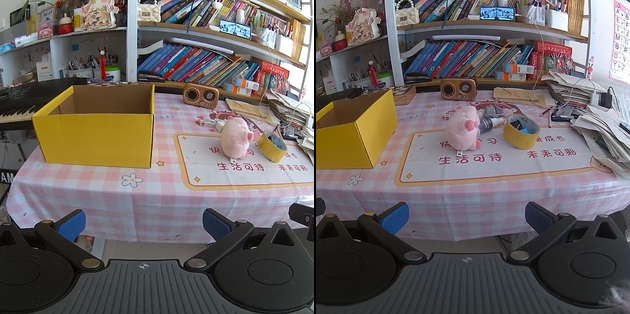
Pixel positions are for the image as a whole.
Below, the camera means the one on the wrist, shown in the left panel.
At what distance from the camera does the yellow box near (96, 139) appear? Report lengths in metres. Estimated at 0.317 metres.
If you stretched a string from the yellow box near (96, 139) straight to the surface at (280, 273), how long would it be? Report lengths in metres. Just about 0.324 metres.
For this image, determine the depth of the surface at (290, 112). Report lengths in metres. Around 0.636 metres.
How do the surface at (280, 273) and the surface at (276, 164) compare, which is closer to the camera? The surface at (280, 273) is the nearer one.
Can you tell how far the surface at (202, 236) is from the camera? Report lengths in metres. The surface at (202, 236) sits about 0.401 metres away.
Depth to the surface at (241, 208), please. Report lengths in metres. It's 0.335 metres away.
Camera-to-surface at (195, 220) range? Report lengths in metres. Estimated at 0.356 metres.
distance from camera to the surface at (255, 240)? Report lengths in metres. It's 0.076 metres away.
